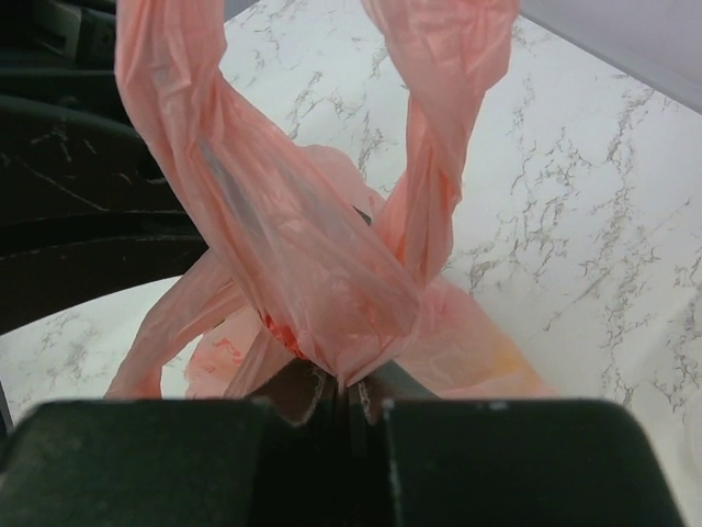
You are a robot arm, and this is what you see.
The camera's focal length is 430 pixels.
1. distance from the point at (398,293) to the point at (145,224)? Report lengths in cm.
A straight line from the point at (398,293) to the point at (145,224) would be 6.1 centimetres long.
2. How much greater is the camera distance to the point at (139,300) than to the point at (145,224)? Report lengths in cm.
The offset in depth of the point at (139,300) relative to the point at (145,224) is 33.8 centimetres.
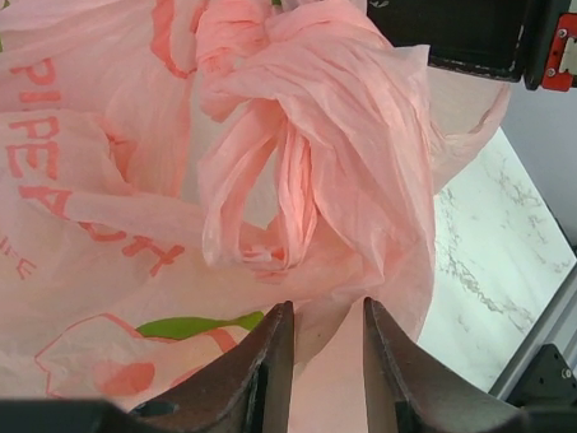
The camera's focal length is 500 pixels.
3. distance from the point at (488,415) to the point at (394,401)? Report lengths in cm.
A straight line from the point at (488,415) to the point at (394,401) would be 2.0 centimetres long.
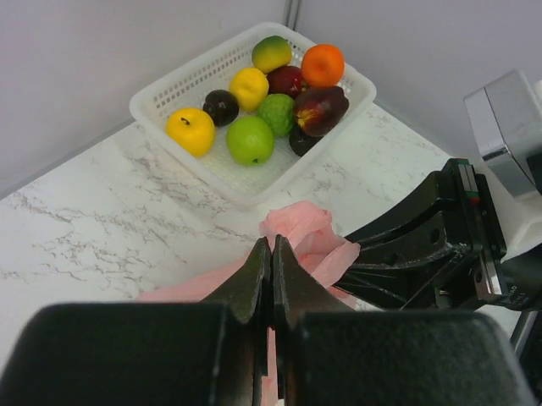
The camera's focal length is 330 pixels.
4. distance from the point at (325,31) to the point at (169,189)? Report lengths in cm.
A straight line from the point at (325,31) to the point at (169,189) would be 51.9 centimetres long.
